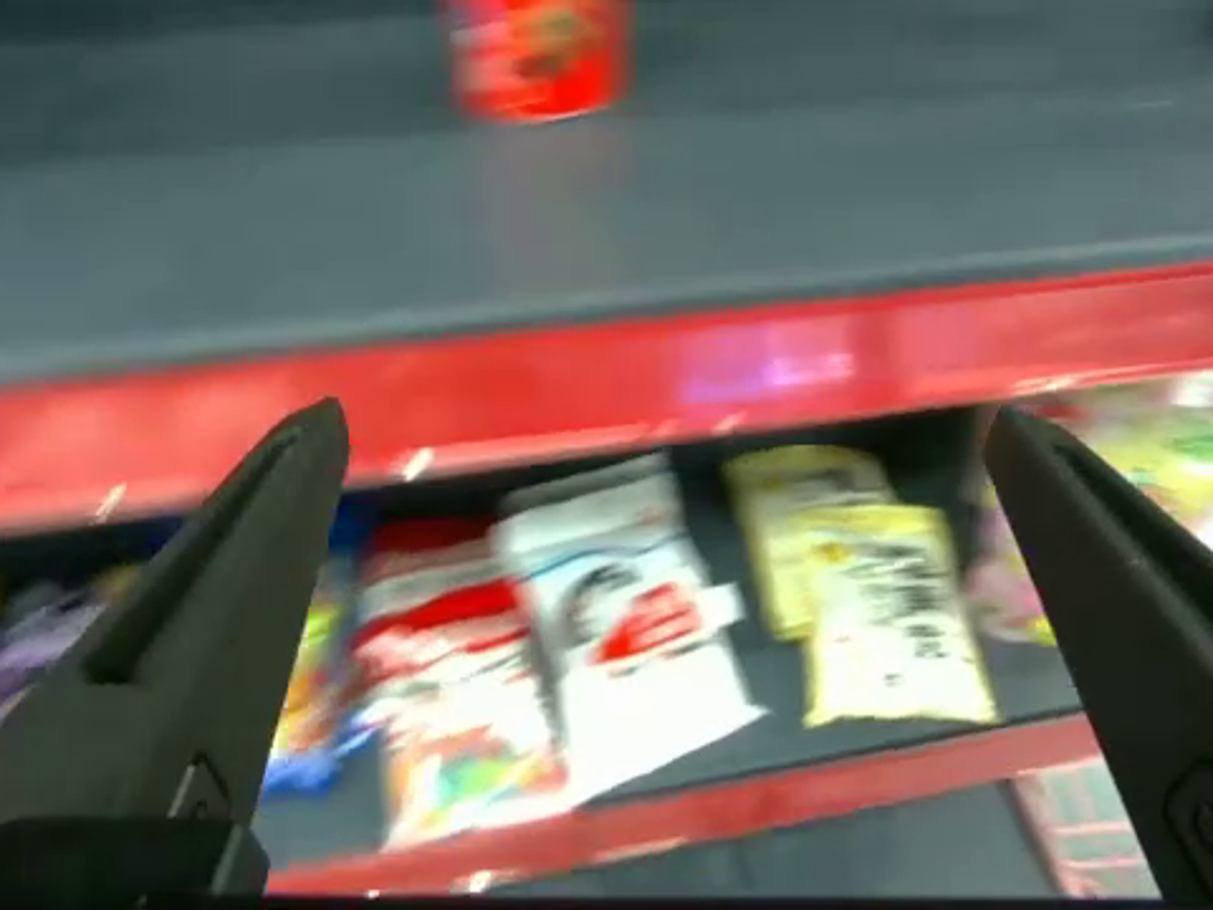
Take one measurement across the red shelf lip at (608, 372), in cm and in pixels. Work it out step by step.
Actual size ≈ 4.2 cm
Edges: (603, 323), (617, 449)
Size in pixels = √((617 - 603)² + (449 - 323)²) = 127 px
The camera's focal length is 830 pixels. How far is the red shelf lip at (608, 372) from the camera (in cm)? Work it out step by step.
Distance = focal length · actual size / size in pixels = 830 · 4.2 / 127 = 27.4 cm
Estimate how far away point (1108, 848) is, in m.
0.941
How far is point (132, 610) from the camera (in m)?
0.085
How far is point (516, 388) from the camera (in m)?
0.268
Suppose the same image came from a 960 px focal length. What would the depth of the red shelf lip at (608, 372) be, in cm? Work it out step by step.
Distance = focal length · actual size / size in pixels = 960 · 4.2 / 127 = 31.7 cm
